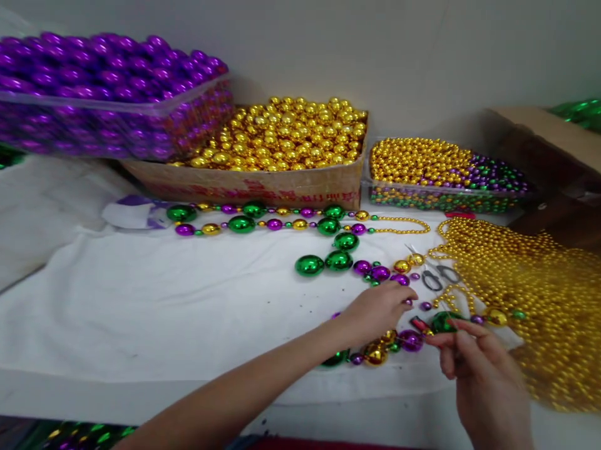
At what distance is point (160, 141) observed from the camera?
0.421 m

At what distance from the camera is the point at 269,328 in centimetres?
35.4

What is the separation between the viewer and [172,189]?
1.971ft

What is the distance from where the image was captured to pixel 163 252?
0.516m

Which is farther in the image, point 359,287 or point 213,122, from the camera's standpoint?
point 213,122

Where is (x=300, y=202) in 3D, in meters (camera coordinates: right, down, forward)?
(0.005, -0.078, 0.528)

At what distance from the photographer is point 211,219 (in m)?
0.594

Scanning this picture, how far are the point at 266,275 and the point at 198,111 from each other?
47.1 centimetres

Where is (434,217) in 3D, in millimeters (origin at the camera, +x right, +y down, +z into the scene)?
(368, -26, 485)

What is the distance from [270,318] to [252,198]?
35.8 centimetres

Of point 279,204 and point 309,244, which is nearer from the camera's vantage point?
point 309,244

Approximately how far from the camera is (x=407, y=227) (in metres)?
0.466

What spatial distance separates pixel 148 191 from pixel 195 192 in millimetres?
174

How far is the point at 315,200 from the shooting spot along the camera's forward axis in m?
0.495

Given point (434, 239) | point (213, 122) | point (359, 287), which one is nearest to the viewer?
point (359, 287)

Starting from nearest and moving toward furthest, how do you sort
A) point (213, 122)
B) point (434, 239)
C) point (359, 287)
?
point (359, 287) → point (434, 239) → point (213, 122)

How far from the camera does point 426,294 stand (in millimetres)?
346

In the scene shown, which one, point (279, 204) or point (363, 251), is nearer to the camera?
point (363, 251)

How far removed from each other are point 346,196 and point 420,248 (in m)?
0.239

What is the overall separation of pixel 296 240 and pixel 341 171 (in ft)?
0.757

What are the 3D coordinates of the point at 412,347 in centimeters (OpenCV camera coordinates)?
(17.1, 25.1, 27.7)

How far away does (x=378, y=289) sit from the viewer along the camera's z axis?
28.1cm

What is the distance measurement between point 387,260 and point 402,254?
0.041m
